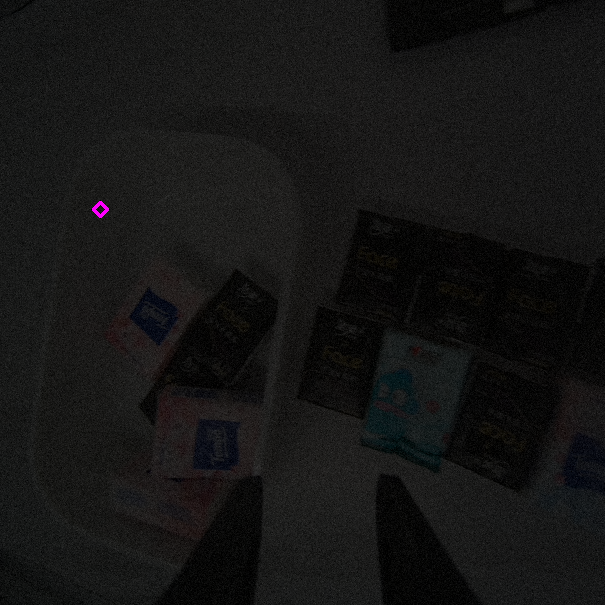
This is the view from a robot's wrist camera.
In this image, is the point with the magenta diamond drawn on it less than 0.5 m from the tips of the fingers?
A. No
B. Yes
B.
